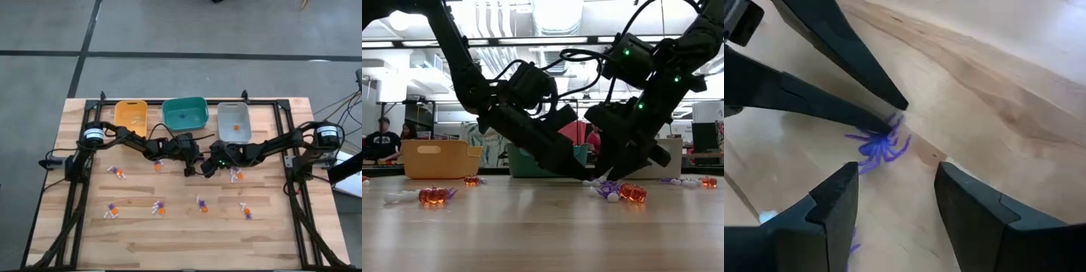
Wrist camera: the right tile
fingers to the spider at (880,145) how far
19 millimetres
